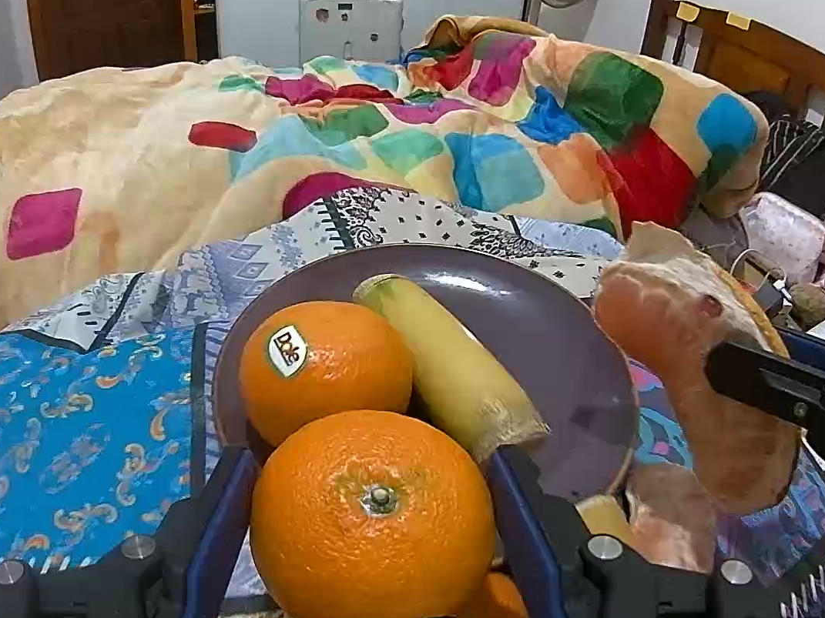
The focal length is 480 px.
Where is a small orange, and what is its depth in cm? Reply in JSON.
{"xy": [314, 360], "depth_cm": 15.9}
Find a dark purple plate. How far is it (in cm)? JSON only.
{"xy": [541, 332], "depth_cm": 24.1}
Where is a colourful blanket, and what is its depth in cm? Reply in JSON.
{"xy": [87, 176], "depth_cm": 43.3}
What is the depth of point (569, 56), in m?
0.615
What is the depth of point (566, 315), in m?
0.242
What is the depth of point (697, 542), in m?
0.140
